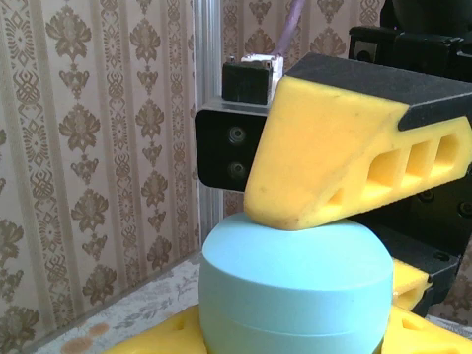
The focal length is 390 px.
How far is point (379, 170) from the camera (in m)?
0.093
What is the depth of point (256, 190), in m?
0.088
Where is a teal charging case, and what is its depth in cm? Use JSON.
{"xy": [296, 302], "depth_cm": 6.3}
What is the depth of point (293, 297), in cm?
6.3
